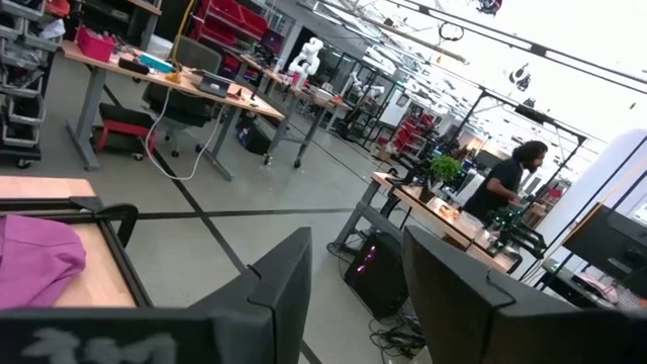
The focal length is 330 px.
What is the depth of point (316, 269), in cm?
265.6
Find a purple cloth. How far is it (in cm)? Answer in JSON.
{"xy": [41, 246], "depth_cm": 60.2}
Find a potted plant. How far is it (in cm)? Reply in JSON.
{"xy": [446, 166], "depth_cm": 264.6}
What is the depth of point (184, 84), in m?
2.46
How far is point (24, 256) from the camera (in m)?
0.57
